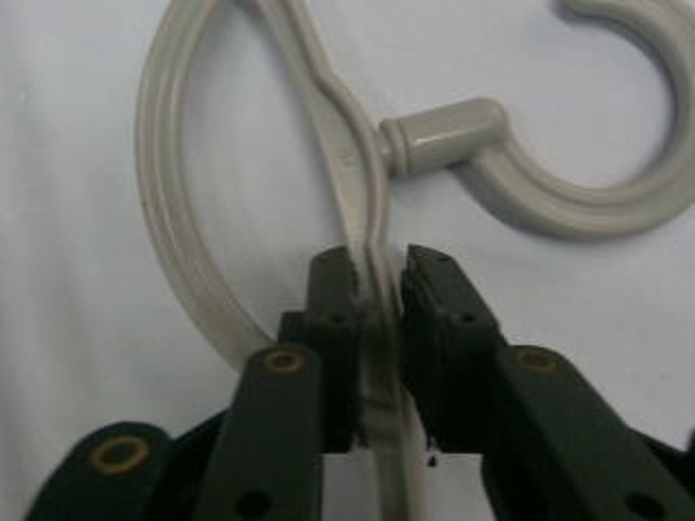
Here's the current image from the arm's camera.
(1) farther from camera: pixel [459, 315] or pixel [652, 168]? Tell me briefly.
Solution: Of pixel [459, 315] and pixel [652, 168], the one with the larger depth is pixel [652, 168].
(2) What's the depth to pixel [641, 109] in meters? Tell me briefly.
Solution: In this image, the depth of pixel [641, 109] is roughly 0.115 metres.
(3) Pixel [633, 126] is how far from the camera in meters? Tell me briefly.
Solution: The estimated depth of pixel [633, 126] from the camera is 0.114 metres.
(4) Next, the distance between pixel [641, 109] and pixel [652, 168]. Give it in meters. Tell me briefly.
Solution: From pixel [641, 109] to pixel [652, 168] it is 0.015 metres.
